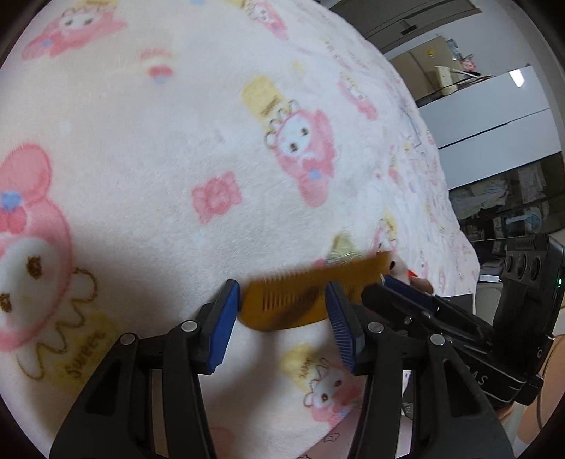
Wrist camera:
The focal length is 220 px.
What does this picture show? A black gripper with blue-tipped fingers is at an amber-brown comb on a white cloth printed with pink cartoon characters.
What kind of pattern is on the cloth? It has pink cartoon characters printed on a white background, with some yellow details.
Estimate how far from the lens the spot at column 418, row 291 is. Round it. 0.14 m
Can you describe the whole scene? A pale cloth with a cartoon print fills most of the view, and a brown comb is on it between the blue tips of a black gripper. Part of a black device with the word Canon on it is at the right. Behind the cloth, there are white panels and some shelf-like spaces holding various items.
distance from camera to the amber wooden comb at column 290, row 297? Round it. 0.12 m
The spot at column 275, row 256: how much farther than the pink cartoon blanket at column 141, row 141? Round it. 0.05 m
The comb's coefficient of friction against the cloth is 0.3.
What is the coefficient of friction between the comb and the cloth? The coefficient of friction is 0.3.
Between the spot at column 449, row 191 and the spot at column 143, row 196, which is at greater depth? The spot at column 449, row 191
